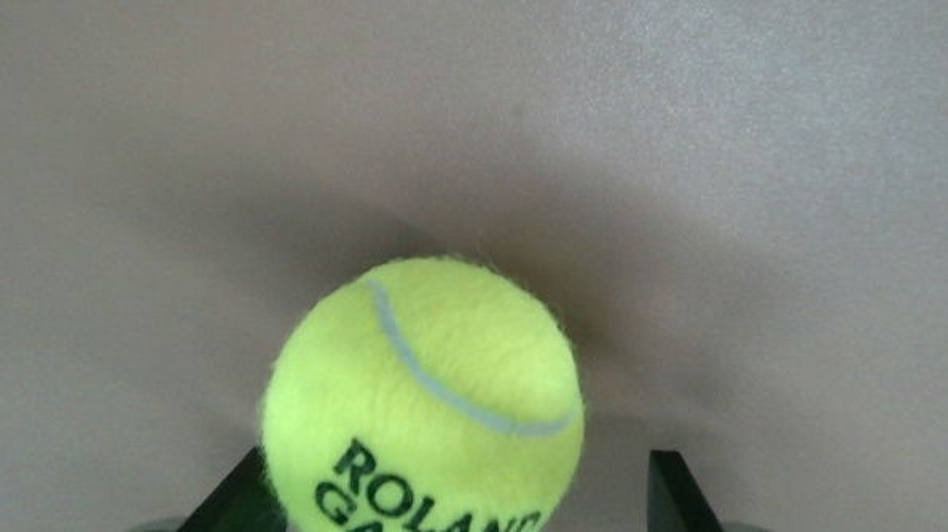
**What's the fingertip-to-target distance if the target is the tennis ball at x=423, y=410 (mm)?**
I estimate 64 millimeters.

